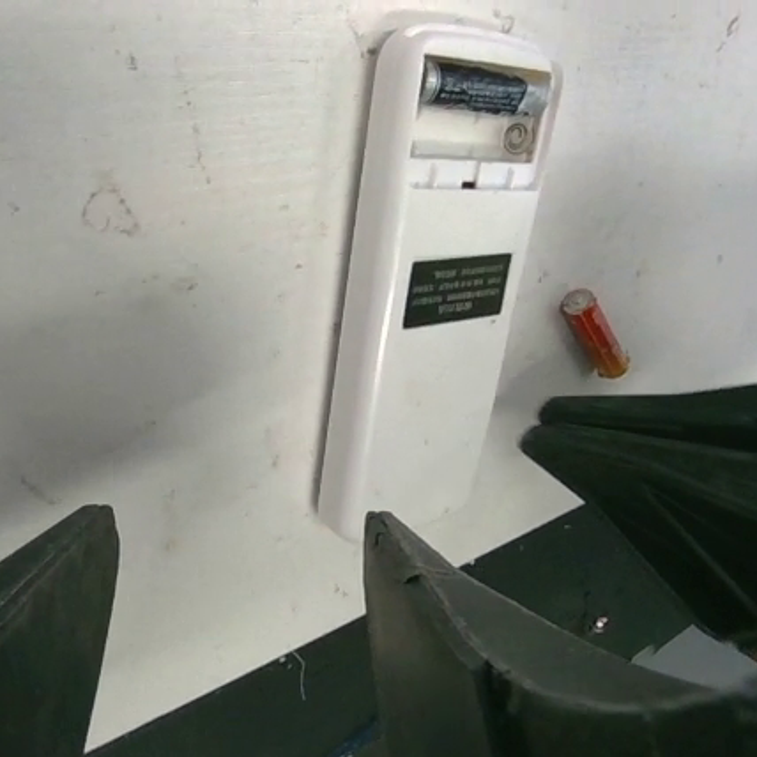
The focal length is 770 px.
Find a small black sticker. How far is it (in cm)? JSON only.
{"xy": [458, 283], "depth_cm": 19.7}
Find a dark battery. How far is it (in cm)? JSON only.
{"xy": [458, 87], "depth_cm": 17.6}
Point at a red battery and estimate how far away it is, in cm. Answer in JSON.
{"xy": [579, 305], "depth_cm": 25.3}
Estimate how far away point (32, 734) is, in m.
0.097
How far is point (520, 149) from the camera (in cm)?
19.5
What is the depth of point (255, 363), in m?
0.194
